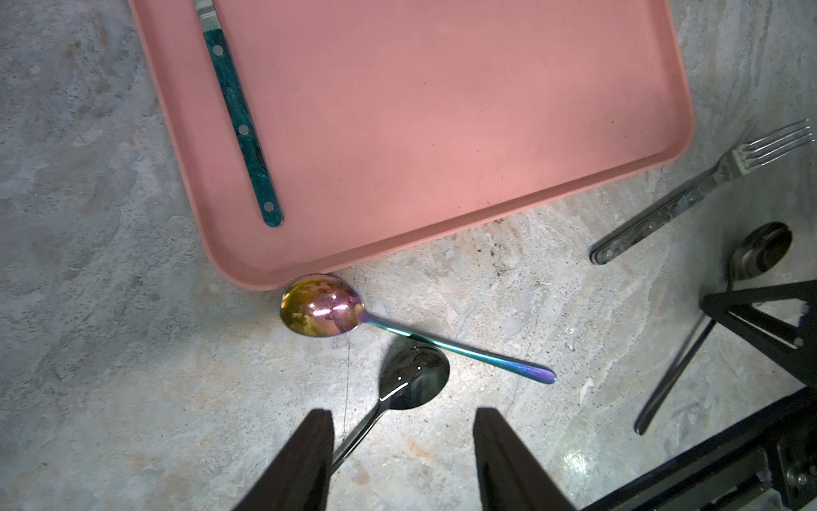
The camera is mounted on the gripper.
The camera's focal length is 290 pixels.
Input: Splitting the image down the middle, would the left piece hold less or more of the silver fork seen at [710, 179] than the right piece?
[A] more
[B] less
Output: B
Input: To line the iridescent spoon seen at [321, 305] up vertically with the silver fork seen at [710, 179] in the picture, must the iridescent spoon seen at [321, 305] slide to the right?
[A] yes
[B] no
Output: A
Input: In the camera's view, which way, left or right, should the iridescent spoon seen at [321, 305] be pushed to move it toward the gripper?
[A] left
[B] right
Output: B
